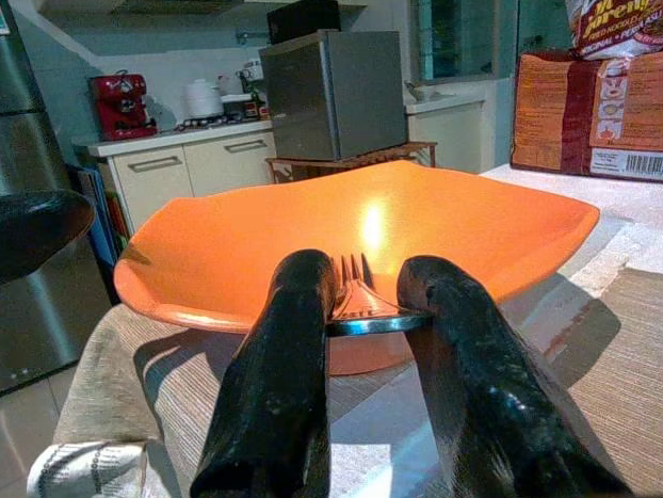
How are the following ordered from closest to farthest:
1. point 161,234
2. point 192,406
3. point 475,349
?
point 475,349 → point 192,406 → point 161,234

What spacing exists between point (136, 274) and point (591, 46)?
1.457ft

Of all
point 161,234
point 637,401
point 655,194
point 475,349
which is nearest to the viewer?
point 475,349

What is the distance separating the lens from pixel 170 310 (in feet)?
0.440

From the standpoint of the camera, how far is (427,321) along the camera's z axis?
80mm

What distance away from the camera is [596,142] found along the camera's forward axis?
423 mm

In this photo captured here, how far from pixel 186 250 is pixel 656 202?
0.361m

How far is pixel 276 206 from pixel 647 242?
23.6 cm

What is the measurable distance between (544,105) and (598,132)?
0.064 m

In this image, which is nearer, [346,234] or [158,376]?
[158,376]

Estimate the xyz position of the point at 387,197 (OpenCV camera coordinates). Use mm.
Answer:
(35, -33, 272)

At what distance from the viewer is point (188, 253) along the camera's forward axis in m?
0.218

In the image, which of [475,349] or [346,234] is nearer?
[475,349]

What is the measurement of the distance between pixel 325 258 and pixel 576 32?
455 millimetres

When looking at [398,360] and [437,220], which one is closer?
[398,360]

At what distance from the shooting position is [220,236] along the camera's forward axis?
243mm

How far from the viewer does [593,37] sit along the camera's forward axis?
0.396m

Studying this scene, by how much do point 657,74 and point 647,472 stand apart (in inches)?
14.76

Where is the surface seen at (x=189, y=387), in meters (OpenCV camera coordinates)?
(-0.060, 0.059, 0.184)

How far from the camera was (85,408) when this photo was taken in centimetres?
28.3

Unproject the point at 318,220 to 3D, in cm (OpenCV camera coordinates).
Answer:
(-0.8, -1.9, 27.4)

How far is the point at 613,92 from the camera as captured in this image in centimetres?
39.5

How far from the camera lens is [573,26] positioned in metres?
0.425
